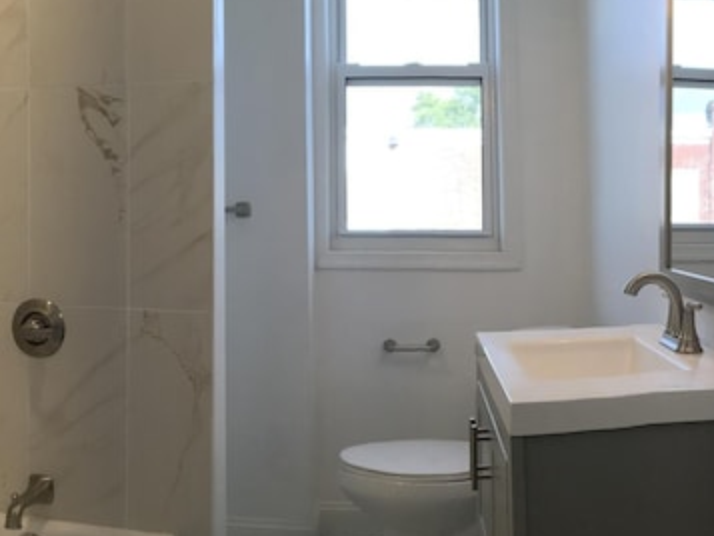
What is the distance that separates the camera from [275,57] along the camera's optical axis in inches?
105

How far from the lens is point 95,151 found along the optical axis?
2.01m

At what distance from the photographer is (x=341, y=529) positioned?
283cm

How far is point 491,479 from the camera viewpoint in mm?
1500

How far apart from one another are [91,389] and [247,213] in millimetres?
893

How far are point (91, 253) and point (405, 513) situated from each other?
1.14 metres

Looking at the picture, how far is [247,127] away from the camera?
270cm

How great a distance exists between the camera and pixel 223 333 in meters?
2.07

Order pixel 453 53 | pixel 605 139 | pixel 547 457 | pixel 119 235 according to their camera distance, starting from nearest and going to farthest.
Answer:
1. pixel 547 457
2. pixel 119 235
3. pixel 605 139
4. pixel 453 53

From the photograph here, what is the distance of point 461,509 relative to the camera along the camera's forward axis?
7.01 ft

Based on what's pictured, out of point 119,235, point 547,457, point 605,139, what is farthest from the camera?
point 605,139

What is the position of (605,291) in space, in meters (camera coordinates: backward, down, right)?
(-2.51, 0.08, 0.85)

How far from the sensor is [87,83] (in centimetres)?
201

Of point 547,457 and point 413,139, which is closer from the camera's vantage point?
point 547,457

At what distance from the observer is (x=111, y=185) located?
2.01 meters

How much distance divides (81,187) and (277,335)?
36.6 inches

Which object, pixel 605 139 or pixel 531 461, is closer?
pixel 531 461

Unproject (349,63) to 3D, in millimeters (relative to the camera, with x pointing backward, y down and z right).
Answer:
(-2951, -818, -30)

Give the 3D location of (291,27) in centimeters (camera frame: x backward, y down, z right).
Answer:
(-266, -87, -23)

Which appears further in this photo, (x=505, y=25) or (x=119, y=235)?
(x=505, y=25)

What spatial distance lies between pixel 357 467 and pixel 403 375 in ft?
2.20

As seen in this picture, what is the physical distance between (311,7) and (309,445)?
163 centimetres

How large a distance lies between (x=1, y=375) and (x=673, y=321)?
1.75m
